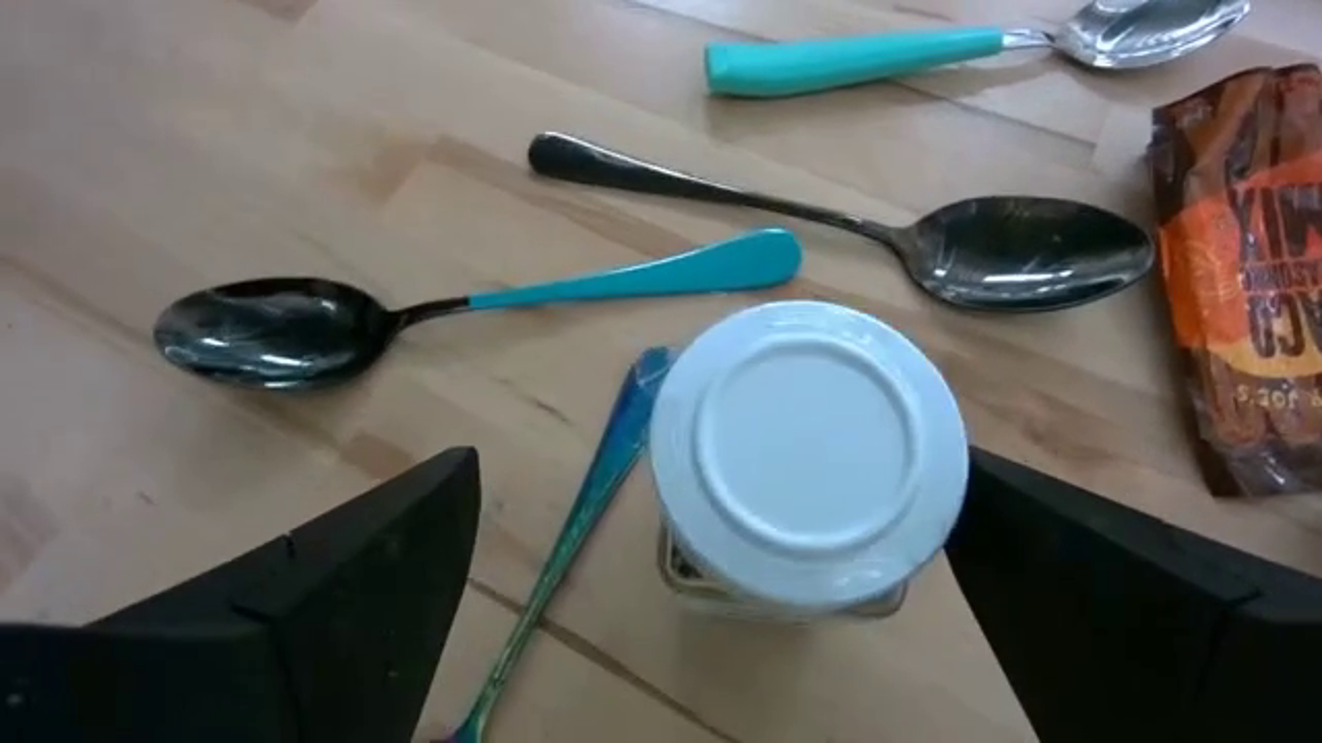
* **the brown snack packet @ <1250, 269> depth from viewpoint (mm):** 197
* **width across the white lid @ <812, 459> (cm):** 4.3
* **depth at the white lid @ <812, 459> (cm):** 9.2
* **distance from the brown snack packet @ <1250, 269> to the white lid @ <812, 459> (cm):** 19.1
